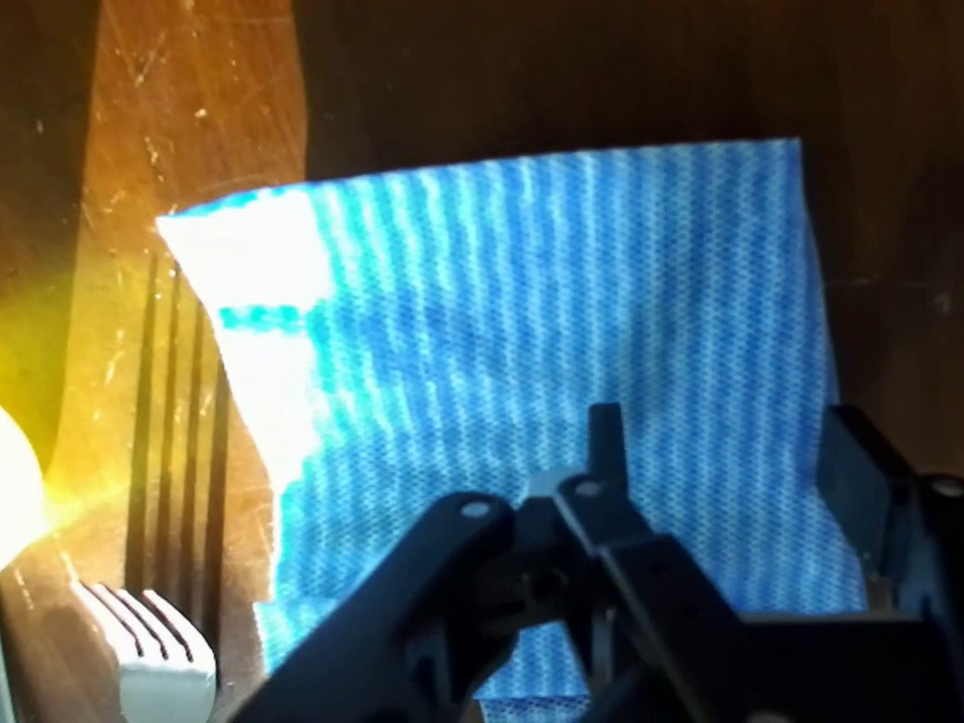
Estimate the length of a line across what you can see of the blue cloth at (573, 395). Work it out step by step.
Physical size ≈ 13.7 cm
Opposite edges: (251, 432), (830, 367)
Apparent size = √((830 − 251)² + (432 − 367)²) = 583 px
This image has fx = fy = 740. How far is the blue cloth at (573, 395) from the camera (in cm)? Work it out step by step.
Distance = focal length × physical size ÷ apparent size = 740 × 13.7 ÷ 583 = 17.4 cm
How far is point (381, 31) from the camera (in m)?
0.16
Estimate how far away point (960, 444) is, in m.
0.18
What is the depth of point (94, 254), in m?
0.17
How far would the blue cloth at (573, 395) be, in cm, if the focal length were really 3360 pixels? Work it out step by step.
Distance = focal length × physical size ÷ apparent size = 3360 × 13.7 ÷ 583 = 79.0 cm
